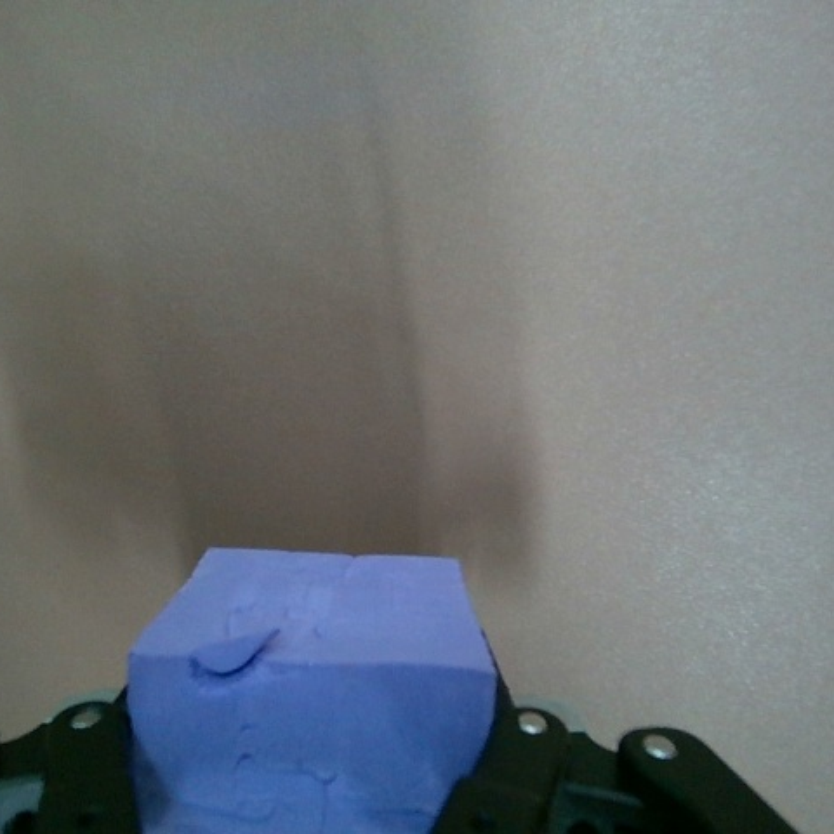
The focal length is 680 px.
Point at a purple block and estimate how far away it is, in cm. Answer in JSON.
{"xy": [313, 690], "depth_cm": 11.1}
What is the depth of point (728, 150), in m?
0.159
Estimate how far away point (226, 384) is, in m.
0.189
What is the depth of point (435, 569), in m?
0.145
